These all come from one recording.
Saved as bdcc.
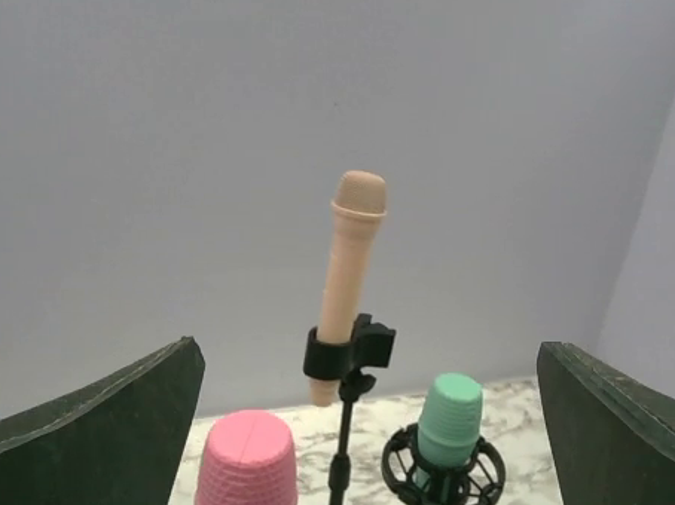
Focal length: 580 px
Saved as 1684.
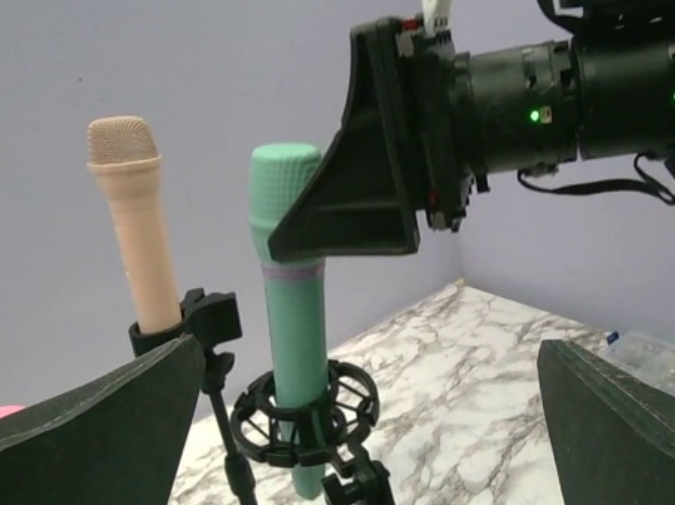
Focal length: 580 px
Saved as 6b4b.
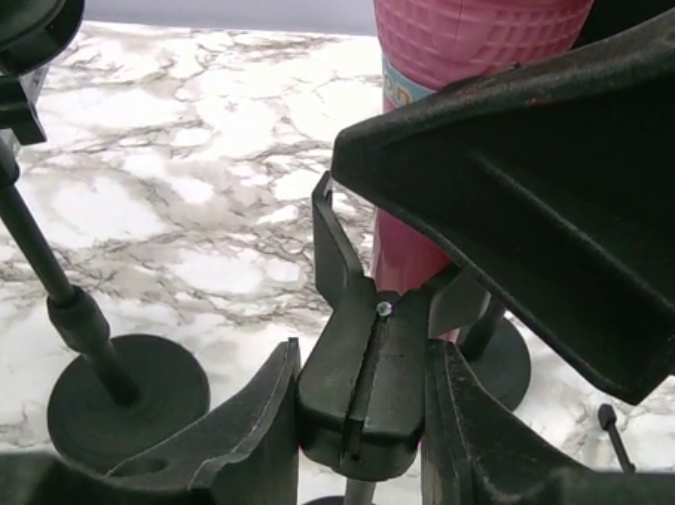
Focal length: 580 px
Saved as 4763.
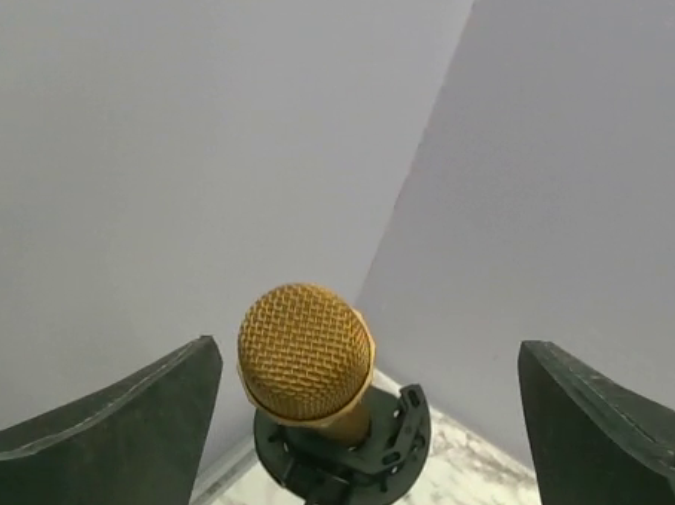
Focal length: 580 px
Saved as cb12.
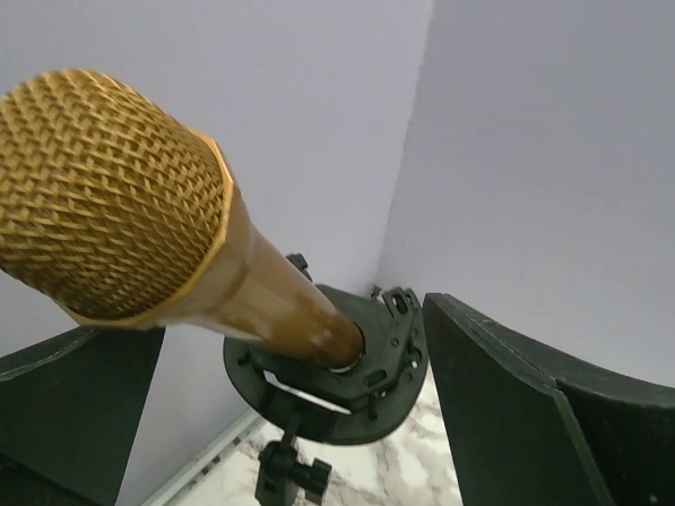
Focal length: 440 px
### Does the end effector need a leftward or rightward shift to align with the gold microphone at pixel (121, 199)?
left

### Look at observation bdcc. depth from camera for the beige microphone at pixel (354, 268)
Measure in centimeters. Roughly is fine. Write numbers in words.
fifty-three centimetres

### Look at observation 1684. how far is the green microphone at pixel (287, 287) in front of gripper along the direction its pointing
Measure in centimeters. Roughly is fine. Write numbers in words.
twelve centimetres

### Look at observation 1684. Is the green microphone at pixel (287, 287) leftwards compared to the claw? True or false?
true

